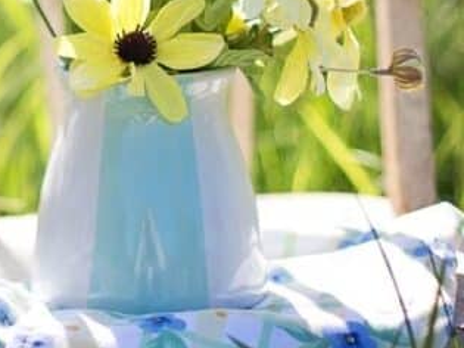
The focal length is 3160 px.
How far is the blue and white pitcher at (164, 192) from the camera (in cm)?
176.6
